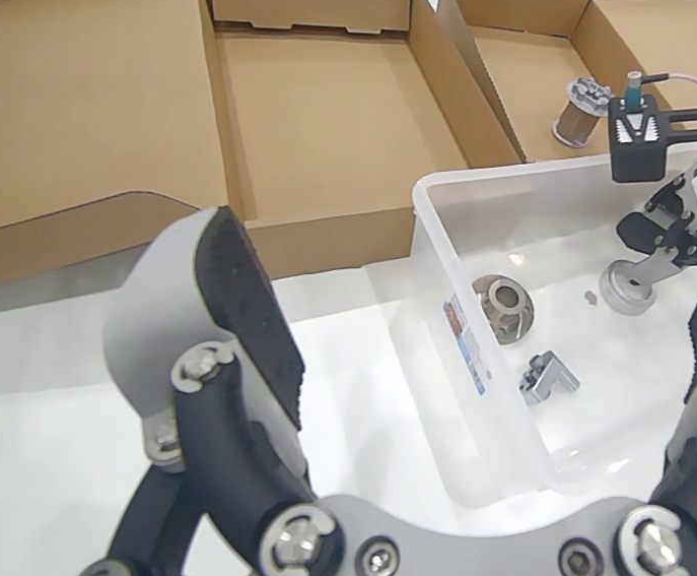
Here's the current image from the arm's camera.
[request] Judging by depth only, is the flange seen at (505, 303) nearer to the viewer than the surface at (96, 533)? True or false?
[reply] false
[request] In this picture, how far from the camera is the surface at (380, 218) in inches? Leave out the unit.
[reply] 13.2
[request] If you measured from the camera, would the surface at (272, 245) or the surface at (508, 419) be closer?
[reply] surface at (508, 419)
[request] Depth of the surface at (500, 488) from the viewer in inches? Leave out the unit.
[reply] 12.0
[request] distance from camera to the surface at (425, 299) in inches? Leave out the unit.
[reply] 14.2
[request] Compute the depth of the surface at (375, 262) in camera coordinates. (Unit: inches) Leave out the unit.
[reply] 15.3
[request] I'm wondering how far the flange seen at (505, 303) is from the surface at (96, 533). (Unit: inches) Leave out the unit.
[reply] 11.3
